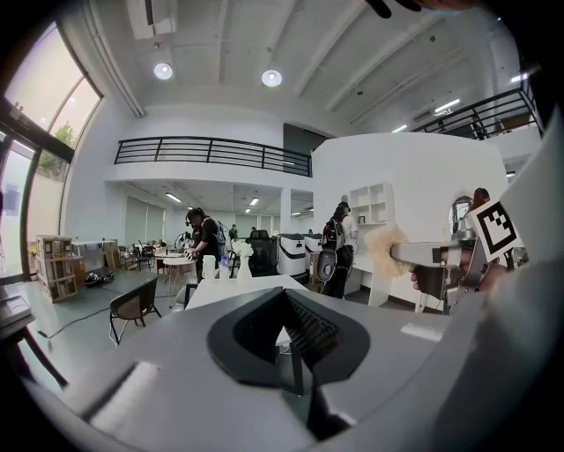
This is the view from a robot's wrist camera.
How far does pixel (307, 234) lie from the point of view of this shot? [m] 3.14 metres.
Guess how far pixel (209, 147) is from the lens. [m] 3.11 metres.
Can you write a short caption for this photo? A fisheye view from a gripper shows people working in a bright, high-ceilinged room with a balcony.
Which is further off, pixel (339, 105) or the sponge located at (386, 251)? Pixel (339, 105).
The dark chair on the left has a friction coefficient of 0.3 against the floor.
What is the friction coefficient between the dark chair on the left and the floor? The friction coefficient between that chair and the floor is 0.3.
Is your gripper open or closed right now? My gripper is open.
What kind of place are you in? A large indoor workspace with a high ceiling
